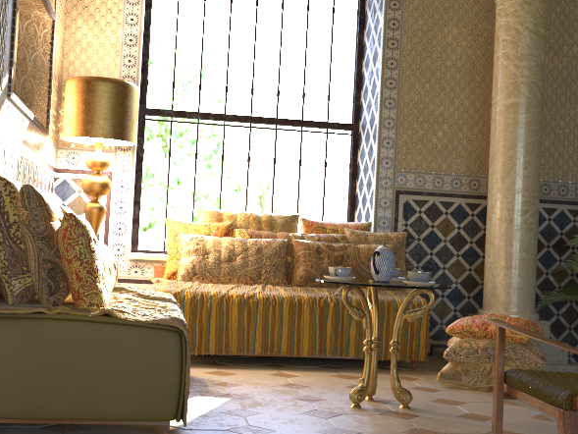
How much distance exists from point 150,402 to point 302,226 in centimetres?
500

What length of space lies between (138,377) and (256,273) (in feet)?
13.3

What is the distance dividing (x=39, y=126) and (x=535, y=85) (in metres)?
5.32

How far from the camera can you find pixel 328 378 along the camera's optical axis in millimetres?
8149

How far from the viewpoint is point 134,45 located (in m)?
9.83

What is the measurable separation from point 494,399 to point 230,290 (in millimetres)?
4599

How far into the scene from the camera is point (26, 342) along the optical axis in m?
5.11

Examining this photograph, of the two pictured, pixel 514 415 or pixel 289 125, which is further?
pixel 289 125

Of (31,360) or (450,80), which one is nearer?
(31,360)

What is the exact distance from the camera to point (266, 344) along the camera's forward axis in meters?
8.65

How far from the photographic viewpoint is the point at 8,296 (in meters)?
5.32

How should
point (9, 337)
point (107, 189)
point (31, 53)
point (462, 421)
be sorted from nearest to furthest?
1. point (9, 337)
2. point (462, 421)
3. point (31, 53)
4. point (107, 189)

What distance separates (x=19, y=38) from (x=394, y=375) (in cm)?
461

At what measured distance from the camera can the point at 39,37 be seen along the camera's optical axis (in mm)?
8429

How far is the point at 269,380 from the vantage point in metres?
7.87

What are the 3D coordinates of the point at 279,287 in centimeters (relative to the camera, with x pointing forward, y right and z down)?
(912, -10, 74)

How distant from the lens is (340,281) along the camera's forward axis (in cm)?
668

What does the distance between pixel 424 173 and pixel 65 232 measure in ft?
19.4

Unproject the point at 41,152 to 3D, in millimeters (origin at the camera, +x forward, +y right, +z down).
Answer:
(8321, -2363, -614)

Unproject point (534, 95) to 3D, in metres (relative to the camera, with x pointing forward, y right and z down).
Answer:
(9.62, 2.72, -1.34)

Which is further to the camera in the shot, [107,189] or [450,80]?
[450,80]

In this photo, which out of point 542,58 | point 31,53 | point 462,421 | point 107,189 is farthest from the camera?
point 542,58

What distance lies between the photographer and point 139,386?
205 inches
